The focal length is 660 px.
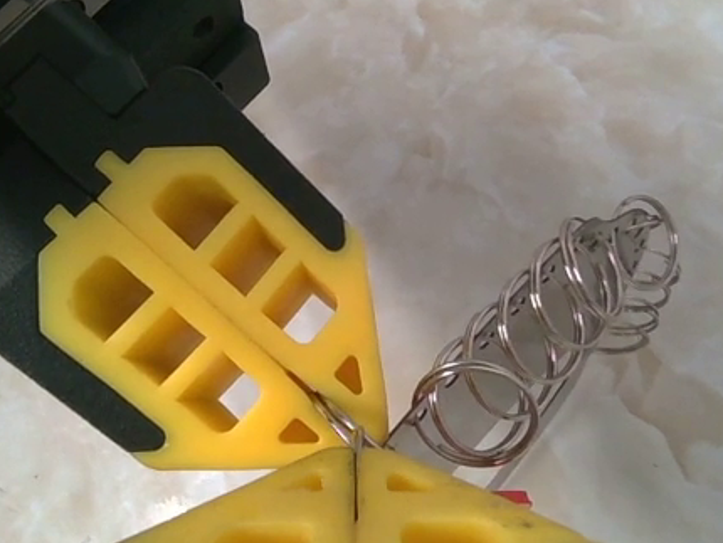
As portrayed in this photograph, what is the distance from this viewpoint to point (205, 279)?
4.23 inches

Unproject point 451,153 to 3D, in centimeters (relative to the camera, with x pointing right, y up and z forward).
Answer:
(4.1, 5.4, 29.9)

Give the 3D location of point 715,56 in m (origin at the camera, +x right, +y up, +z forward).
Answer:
(0.156, 0.095, 0.286)

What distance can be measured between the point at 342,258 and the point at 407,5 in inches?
10.98

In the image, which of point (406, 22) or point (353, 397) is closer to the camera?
point (353, 397)

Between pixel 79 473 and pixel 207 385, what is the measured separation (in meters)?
0.19

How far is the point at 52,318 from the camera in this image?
0.10 metres

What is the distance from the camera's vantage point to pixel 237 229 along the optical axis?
0.358 ft

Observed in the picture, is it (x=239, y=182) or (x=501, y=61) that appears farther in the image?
(x=501, y=61)

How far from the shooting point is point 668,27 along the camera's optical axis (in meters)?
0.30

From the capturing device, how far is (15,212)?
0.10 m

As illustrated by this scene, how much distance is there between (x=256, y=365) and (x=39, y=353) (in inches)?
1.31

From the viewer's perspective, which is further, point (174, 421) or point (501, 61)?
point (501, 61)

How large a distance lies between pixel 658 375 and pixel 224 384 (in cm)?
17.1

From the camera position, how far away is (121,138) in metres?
0.10

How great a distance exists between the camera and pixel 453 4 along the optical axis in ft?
1.13

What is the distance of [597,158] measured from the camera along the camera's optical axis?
27.8 cm

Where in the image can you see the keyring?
[557, 303]
